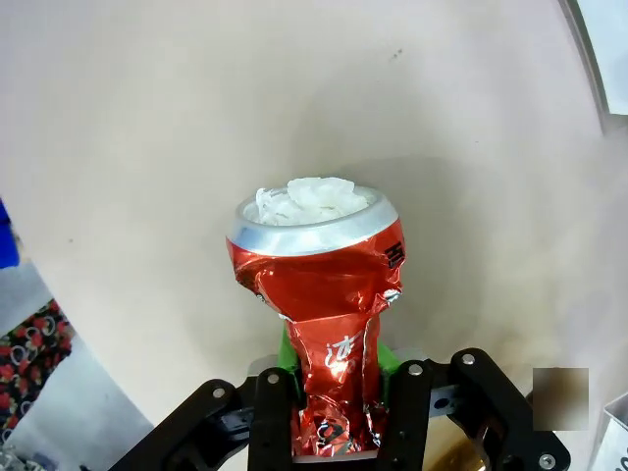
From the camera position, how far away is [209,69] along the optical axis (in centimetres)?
12.2

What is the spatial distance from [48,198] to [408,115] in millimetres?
184

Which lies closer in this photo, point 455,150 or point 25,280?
point 455,150

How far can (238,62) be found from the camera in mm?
121

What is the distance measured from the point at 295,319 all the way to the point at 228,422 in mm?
39

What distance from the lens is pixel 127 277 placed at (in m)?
0.17

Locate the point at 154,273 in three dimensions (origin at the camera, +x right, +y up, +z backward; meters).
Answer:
(-0.079, -0.016, -0.163)

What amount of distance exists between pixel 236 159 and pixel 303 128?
29 millimetres

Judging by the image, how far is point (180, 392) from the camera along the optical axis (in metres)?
0.20

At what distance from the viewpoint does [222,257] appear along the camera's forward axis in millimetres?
154

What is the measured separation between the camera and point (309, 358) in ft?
0.34

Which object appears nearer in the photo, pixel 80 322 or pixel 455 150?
pixel 455 150

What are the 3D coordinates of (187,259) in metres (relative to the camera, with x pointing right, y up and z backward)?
(-0.058, -0.009, -0.157)

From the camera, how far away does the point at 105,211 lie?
153 millimetres

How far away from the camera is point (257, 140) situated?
13.2 cm

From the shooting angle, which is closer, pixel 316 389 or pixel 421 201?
pixel 316 389

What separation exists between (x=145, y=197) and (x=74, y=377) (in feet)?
6.66
